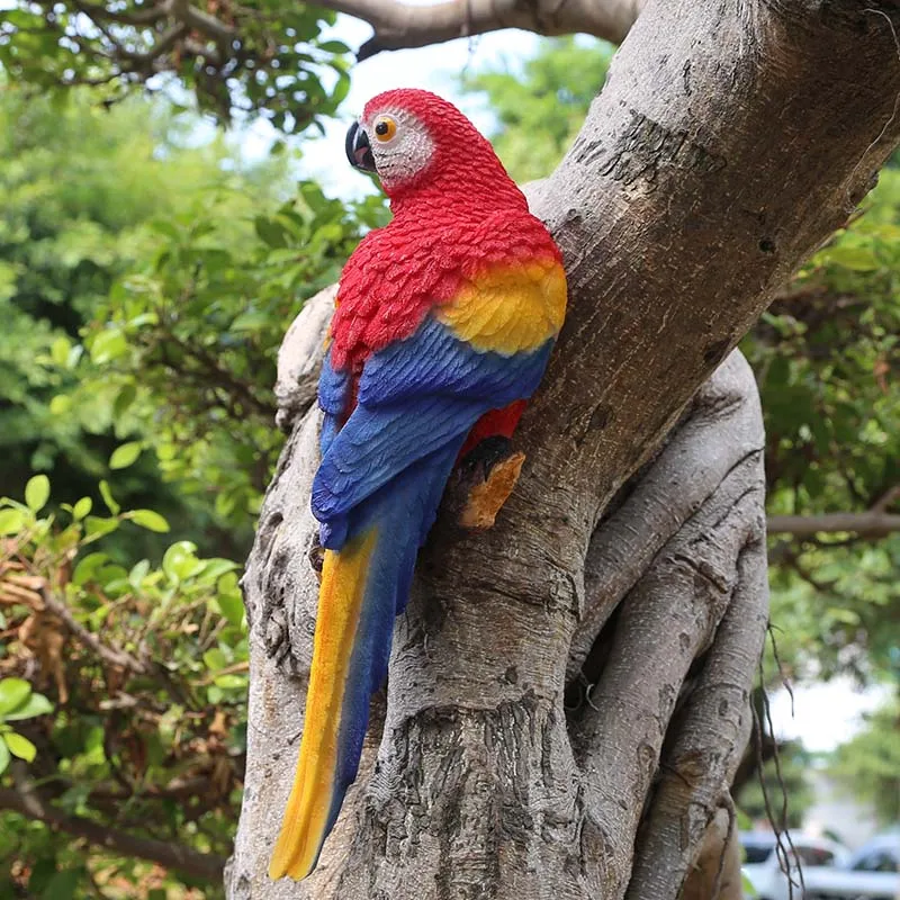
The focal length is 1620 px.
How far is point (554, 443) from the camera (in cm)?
79.9
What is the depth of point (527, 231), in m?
0.75
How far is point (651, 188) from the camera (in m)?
0.76
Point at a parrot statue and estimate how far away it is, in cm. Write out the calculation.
Position in the image: (410, 410)
Edges: (303, 876), (471, 128)
Apparent span = √((471 - 303)² + (876 - 128)²) = 767 px
Real span ≈ 35.0 cm
Depth = focal length × real span / apparent span = 1620 × 35.0 / 767 = 73.9 cm
